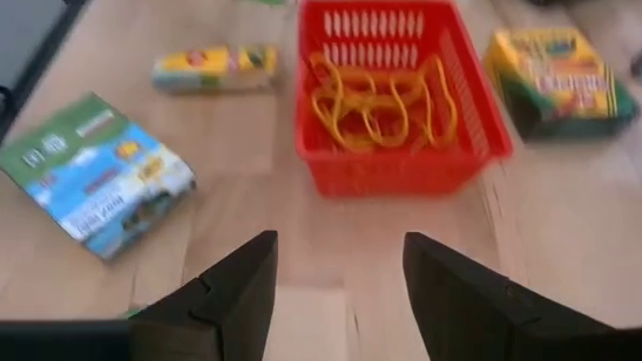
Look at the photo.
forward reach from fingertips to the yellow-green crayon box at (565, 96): 18 centimetres
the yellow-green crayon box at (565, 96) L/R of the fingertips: right
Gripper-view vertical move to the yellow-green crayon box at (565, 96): up
